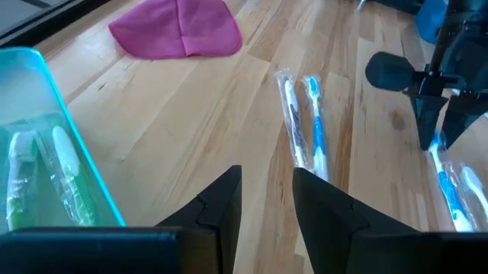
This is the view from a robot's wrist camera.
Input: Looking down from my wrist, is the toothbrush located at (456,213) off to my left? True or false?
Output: false
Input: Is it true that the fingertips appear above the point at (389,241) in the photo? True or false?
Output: True.
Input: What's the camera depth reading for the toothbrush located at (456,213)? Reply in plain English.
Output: Maybe 26.6 centimetres.
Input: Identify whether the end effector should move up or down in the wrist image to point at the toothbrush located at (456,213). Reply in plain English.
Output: Shift down, then it points at the toothbrush located at (456,213).
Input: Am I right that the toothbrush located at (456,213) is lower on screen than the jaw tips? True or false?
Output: True.
